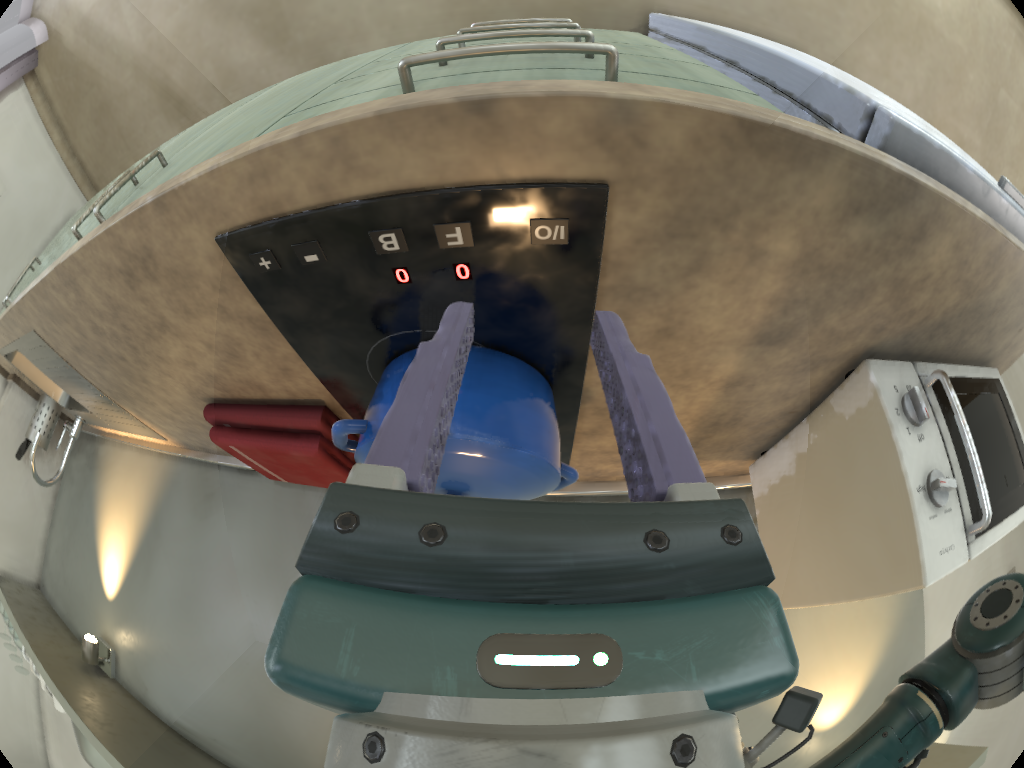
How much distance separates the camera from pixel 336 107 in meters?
0.255

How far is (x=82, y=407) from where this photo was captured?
658 millimetres

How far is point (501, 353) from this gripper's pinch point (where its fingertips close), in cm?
16.0

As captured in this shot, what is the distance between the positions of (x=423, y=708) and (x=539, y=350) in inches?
12.04

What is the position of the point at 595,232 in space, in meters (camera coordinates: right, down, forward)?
(0.052, -0.094, 0.220)

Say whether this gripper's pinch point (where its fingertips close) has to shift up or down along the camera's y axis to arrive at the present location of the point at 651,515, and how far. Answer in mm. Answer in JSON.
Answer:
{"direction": "down", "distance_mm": 50}

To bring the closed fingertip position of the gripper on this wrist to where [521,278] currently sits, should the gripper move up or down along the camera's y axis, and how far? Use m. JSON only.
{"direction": "up", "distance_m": 0.047}

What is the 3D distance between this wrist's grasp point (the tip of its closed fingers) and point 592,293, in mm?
118

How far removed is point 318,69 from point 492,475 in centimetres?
92.0

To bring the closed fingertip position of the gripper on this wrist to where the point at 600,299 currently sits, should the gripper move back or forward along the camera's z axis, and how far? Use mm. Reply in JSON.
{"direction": "forward", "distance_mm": 111}

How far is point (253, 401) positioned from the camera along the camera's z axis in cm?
46.0

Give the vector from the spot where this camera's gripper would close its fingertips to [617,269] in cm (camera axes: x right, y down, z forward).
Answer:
(6.4, -5.3, 8.4)

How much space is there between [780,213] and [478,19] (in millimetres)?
951

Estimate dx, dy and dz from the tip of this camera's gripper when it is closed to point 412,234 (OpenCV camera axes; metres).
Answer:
(-0.074, -0.070, 0.061)

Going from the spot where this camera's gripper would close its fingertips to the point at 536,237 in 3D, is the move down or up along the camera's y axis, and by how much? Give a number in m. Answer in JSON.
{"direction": "up", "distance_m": 0.065}

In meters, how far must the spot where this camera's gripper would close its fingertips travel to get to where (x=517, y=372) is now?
0.157

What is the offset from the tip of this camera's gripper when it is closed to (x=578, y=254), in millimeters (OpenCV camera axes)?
(34, -58, 70)

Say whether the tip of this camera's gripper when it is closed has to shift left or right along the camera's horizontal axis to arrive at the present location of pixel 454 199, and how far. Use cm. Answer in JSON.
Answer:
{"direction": "left", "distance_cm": 4.3}

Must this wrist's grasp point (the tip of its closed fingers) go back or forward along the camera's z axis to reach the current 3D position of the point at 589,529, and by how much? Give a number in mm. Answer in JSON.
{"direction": "back", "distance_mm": 107}

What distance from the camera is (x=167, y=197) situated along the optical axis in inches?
7.07
